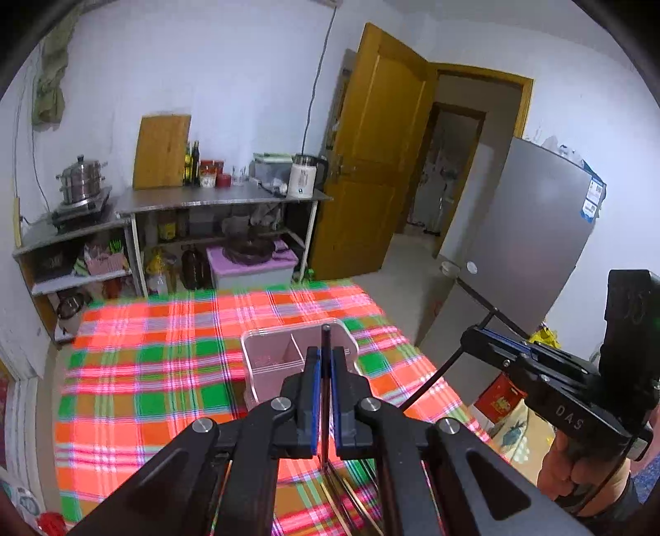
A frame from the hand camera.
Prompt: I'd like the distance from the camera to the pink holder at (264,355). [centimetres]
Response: 34.3 centimetres

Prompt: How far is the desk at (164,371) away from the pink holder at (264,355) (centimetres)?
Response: 20.0 centimetres

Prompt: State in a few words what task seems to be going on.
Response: Handling sticks or utensils near a divided tray

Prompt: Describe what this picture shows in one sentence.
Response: A black gripper reaches over a table with a colorful cloth and a pale pink divided tray in a kitchen, with a metal counter, an open wooden door and a gray refrigerator behind.

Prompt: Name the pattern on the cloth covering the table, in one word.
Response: Plaid

